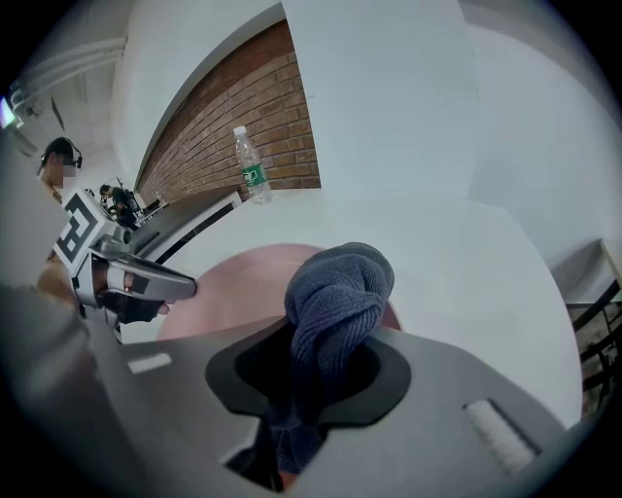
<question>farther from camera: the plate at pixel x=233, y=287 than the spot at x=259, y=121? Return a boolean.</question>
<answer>False</answer>
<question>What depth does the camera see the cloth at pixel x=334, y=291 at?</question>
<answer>Around 0.076 m.</answer>
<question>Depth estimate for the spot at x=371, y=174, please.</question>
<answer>Around 0.353 m.</answer>
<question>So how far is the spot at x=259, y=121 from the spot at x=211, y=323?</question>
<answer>Around 0.775 m.</answer>
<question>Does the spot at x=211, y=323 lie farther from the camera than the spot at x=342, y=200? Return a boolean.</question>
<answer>False</answer>
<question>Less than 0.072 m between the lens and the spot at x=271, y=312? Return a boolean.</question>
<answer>False</answer>
